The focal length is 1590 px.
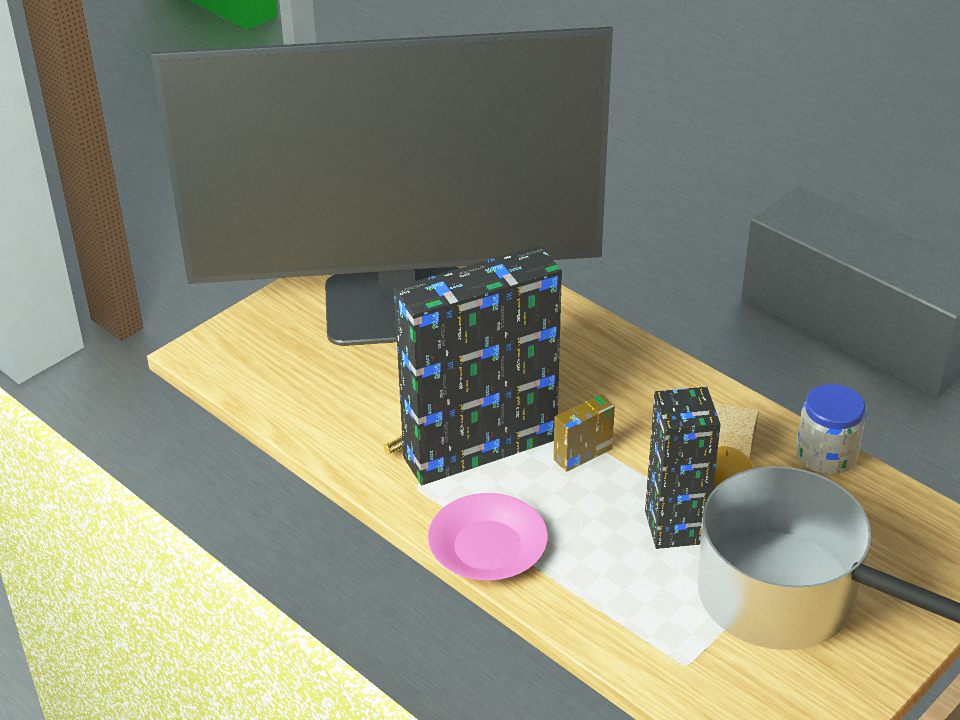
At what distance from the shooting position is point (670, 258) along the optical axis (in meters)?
3.970

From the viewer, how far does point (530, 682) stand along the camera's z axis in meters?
2.964

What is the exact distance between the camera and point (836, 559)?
200.6 centimetres

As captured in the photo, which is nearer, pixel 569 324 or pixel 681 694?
pixel 681 694

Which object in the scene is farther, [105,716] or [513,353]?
[105,716]

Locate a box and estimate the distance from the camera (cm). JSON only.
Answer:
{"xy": [478, 362], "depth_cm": 202.7}

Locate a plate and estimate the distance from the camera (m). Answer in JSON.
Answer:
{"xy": [487, 536], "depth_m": 2.042}

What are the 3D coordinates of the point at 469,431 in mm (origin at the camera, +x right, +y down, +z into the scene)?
(-14, 95, 2096)

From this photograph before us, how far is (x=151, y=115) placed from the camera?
4.512 metres

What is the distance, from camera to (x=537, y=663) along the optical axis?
2998mm

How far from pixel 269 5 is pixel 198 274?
2753 millimetres

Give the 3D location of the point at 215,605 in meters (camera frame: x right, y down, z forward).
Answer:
(-0.298, 0.277, 1.787)

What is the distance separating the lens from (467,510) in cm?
206.6

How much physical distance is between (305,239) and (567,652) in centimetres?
75.7

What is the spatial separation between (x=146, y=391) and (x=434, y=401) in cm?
171.9

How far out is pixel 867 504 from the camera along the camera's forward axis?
208.7 cm

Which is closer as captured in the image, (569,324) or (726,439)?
(726,439)

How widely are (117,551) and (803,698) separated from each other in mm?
838

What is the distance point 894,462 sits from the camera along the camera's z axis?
340.4 centimetres
